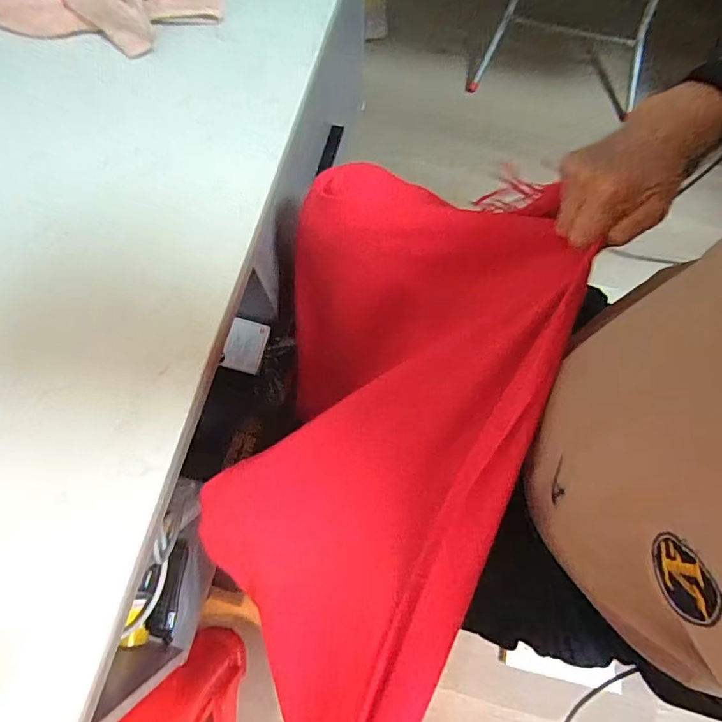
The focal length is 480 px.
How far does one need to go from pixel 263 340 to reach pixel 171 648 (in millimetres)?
438

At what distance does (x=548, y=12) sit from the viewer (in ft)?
3.973

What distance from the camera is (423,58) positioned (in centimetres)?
123.4

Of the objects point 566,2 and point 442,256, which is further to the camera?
point 566,2

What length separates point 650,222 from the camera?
380 millimetres

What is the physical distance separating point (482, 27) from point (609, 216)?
3.942ft

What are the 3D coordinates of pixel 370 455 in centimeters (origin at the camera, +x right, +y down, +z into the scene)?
(0.8, 8.6, 43.4)

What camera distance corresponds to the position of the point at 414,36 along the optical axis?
3.958 feet

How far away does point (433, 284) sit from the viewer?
49.7 cm

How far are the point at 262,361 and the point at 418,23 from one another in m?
1.015

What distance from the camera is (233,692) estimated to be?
741 mm

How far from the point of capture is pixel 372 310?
533 mm

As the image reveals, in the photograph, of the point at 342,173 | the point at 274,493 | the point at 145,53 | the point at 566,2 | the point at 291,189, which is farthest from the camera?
the point at 566,2

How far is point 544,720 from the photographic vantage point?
0.767 m

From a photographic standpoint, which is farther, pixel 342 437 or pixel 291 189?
pixel 291 189

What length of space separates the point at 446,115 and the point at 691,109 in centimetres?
90.8

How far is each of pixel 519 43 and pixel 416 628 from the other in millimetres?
1243

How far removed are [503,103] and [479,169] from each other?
233 mm

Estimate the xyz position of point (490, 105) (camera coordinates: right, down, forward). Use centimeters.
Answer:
(31.9, -62.8, 117.5)

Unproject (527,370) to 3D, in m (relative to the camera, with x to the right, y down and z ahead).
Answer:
(0.134, 0.007, 0.385)

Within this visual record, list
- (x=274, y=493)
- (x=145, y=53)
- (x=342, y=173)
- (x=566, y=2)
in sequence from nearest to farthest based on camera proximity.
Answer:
(x=274, y=493), (x=342, y=173), (x=145, y=53), (x=566, y=2)

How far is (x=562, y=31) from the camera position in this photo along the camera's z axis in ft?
3.627

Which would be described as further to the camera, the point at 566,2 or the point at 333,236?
the point at 566,2
